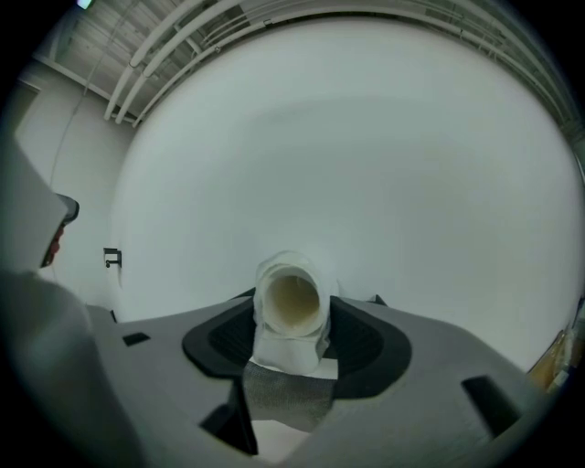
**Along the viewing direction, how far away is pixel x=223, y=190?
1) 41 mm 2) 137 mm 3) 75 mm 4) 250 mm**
4

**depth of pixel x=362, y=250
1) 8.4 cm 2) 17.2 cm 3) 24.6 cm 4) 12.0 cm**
2

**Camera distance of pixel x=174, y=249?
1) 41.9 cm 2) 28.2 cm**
2

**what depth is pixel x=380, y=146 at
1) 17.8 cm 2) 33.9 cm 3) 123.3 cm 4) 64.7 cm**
1

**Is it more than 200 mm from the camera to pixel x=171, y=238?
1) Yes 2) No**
1

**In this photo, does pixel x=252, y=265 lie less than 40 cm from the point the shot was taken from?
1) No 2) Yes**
2

